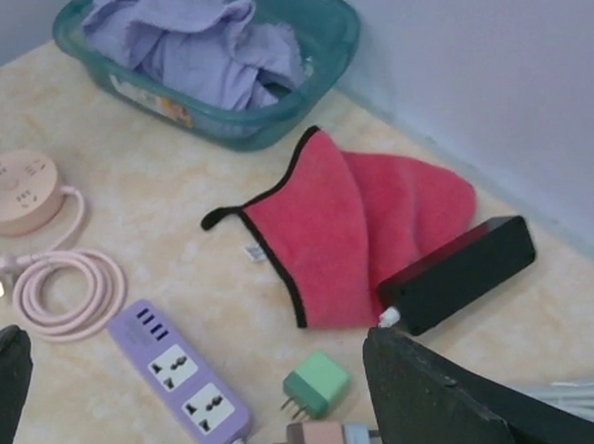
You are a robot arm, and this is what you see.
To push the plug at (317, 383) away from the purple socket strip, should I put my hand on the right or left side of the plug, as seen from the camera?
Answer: Left.
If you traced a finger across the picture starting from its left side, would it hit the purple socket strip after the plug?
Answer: No.
